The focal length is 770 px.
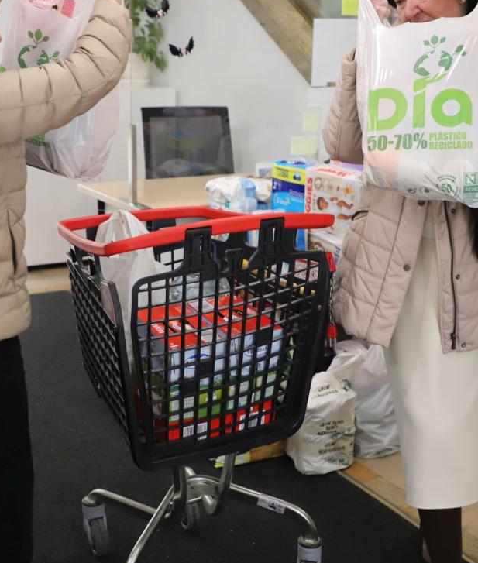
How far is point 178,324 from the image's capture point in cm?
148

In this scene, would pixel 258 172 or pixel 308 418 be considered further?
pixel 258 172

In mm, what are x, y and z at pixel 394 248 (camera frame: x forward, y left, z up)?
(1556, -313, 67)

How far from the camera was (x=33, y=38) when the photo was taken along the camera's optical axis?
1551mm

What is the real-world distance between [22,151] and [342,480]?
148cm

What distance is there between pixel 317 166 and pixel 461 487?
4.16 ft

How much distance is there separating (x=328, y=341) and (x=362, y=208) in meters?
0.36

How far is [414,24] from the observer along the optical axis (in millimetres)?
1350

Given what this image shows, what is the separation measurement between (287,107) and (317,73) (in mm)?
217

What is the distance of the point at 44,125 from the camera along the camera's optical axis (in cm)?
132

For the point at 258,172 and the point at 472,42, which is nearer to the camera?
the point at 472,42

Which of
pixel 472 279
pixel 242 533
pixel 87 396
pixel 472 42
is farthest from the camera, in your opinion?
pixel 87 396

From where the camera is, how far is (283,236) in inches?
57.7

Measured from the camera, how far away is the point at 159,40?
3.56m

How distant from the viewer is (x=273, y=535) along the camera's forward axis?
6.95ft

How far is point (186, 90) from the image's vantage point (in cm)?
353

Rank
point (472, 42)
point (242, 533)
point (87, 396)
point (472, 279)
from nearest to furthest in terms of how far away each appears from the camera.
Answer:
point (472, 42), point (472, 279), point (242, 533), point (87, 396)

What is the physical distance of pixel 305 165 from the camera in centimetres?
270

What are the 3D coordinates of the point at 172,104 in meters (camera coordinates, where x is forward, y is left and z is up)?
(3.54, 0.31, 0.82)

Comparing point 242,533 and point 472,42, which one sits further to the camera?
point 242,533

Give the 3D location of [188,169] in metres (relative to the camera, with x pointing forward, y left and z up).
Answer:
(3.53, 0.23, 0.51)

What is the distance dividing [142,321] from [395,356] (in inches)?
22.9

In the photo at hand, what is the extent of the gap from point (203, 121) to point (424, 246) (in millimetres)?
2092
